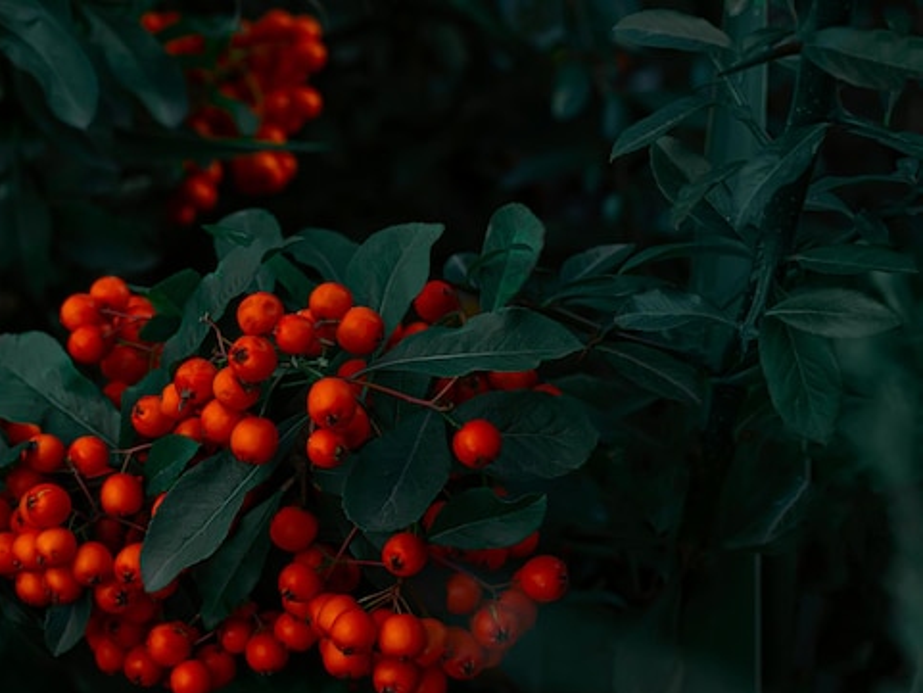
[INFO] the green leaf at (x=482, y=346) vs the berry cluster at (x=307, y=559) (larger): The berry cluster.
[INFO] the berry cluster at (x=307, y=559) distance from lens: 10.6 inches.
[INFO] the green leaf at (x=482, y=346) z distance from camera: 10.1 inches.
